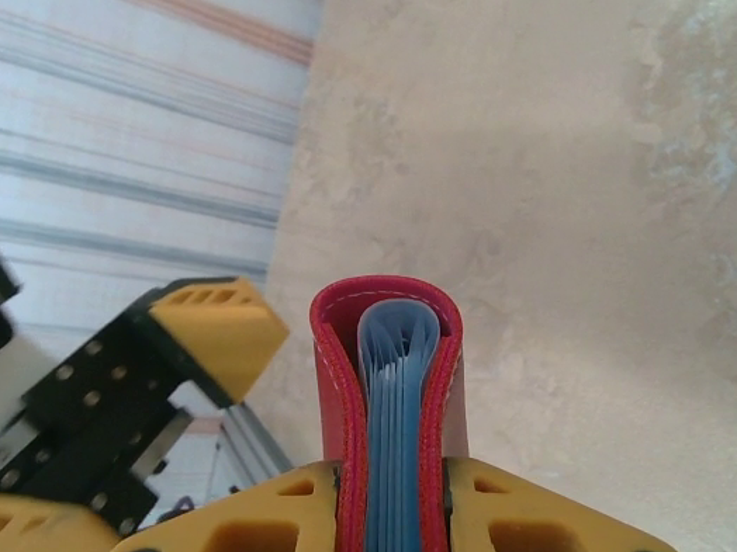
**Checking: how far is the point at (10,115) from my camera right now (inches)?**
24.1 inches

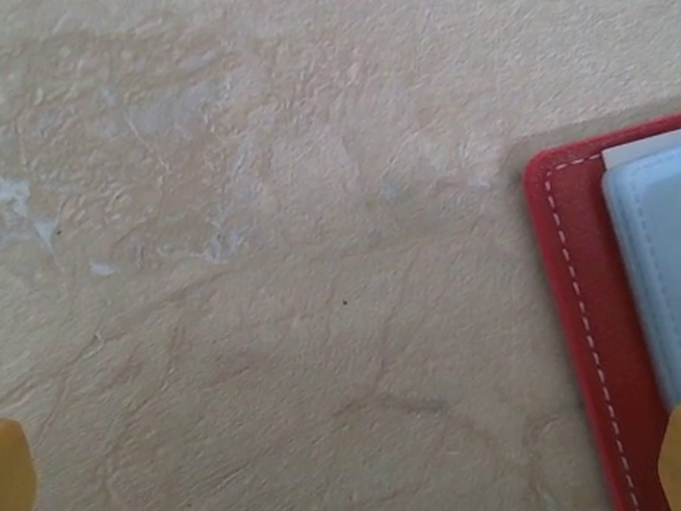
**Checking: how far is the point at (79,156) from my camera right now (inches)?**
4.3 inches

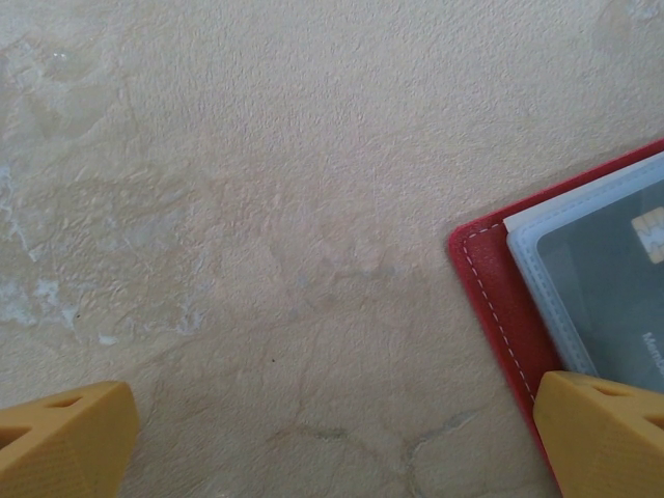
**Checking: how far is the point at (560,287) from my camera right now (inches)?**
3.5 inches

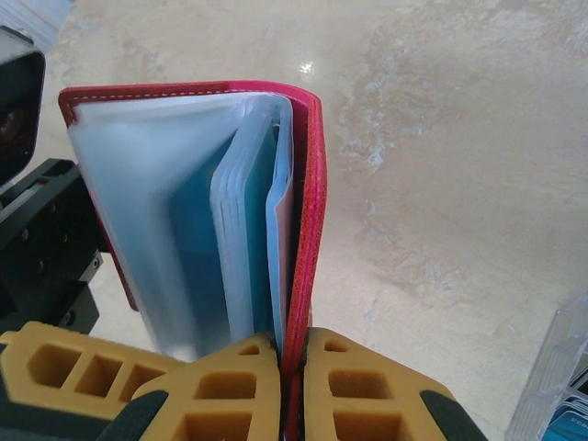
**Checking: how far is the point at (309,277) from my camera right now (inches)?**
2.8 inches

